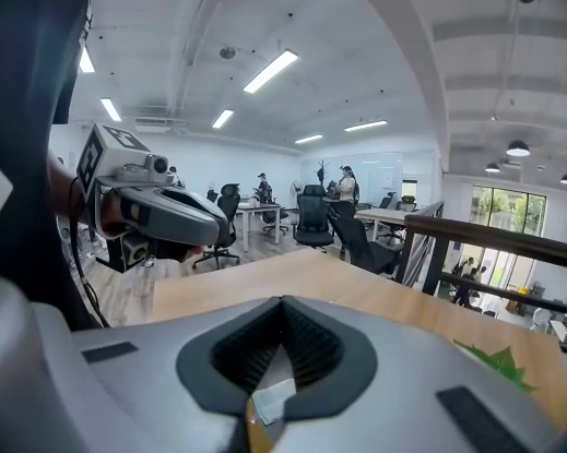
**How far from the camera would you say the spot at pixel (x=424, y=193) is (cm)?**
395.4 centimetres

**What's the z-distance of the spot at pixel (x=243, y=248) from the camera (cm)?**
300.9 centimetres

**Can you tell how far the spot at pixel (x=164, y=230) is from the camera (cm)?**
12.4 centimetres

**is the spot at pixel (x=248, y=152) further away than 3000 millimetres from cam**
Yep

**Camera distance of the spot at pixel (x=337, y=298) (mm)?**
540 millimetres

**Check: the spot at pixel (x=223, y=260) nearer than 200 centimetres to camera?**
Nope

